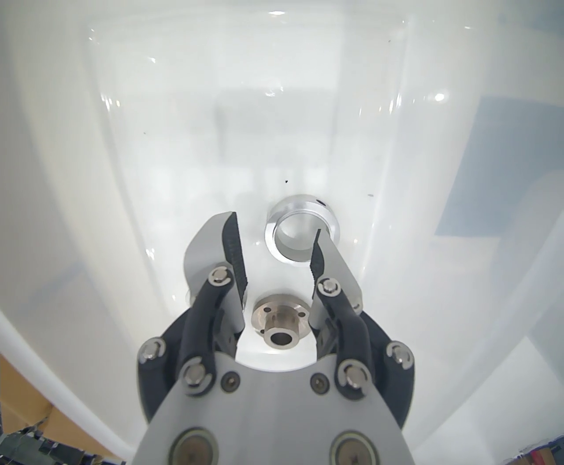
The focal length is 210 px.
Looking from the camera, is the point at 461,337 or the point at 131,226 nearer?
the point at 131,226

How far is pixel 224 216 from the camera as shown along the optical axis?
0.12m

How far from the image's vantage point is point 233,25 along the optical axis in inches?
3.93

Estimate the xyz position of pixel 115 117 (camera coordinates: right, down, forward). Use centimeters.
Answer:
(-9.7, -7.1, 12.2)

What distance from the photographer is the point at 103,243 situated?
167 millimetres

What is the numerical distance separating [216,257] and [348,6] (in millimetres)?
137

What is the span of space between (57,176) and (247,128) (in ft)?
0.47

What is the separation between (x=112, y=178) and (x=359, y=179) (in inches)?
6.53

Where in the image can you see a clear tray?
[132,176]

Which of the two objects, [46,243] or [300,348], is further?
[300,348]

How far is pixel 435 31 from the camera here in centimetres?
9.4

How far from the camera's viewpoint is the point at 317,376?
6.0cm

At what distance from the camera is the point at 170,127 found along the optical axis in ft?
0.41

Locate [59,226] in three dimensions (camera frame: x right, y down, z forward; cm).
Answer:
(-17.0, -0.7, 15.6)

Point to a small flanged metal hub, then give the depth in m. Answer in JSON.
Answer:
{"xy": [280, 322], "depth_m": 0.170}

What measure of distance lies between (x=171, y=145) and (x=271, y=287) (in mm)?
128

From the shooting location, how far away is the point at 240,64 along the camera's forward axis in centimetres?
10.8

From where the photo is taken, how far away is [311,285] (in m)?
0.18

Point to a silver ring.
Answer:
(303, 229)

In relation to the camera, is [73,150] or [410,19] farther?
[73,150]
